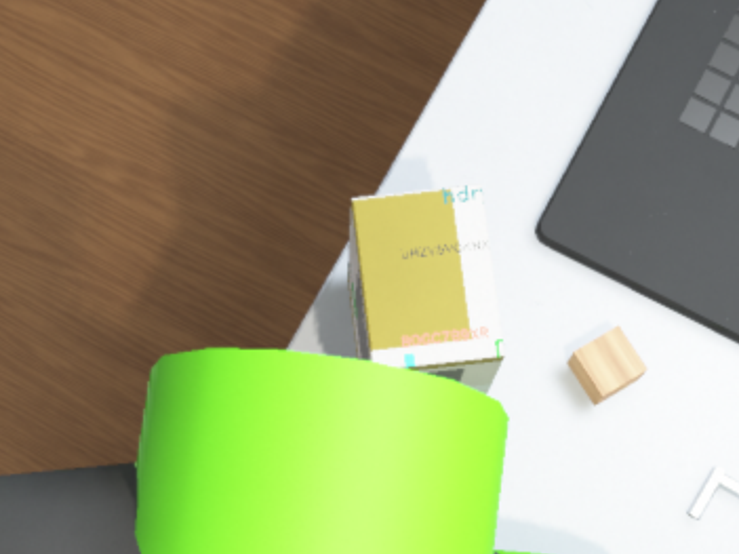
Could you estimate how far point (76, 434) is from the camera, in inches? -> Estimated at 71.1 inches.
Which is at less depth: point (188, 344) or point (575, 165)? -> Point (575, 165) is in front.
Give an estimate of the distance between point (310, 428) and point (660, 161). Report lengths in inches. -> roughly 24.1 inches
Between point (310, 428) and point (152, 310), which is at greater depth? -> The farther one is point (152, 310).
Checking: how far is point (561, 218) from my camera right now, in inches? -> Around 41.4 inches.
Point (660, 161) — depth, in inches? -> 41.8 inches, roughly.
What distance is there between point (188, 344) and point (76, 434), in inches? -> Roughly 5.7 inches in a straight line.
